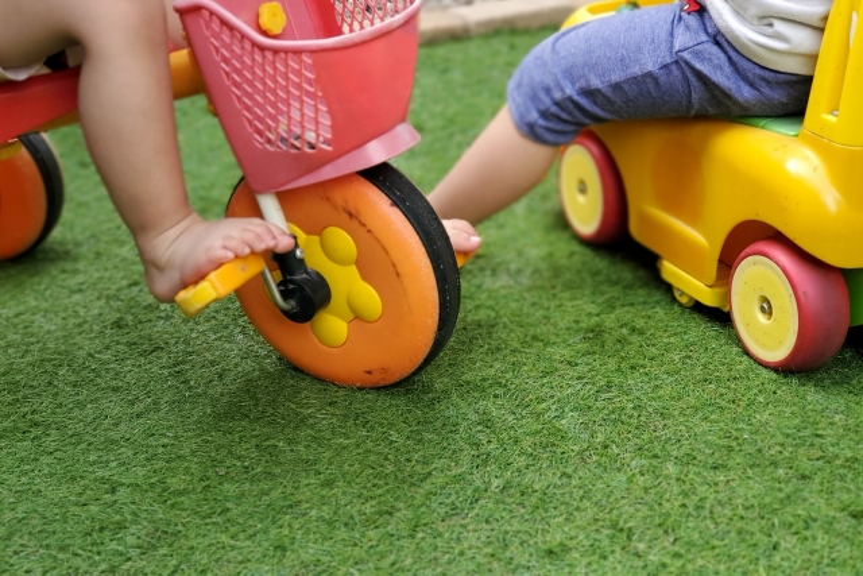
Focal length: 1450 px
farther of the spot at 523,263 and the orange toy wheel at 374,275:
The spot at 523,263.
the spot at 76,211 camera depth:
6.1ft.
viewer distance to the spot at 80,10:
4.0ft.
dist the orange toy wheel at 374,275 to the spot at 76,211:
2.3ft.
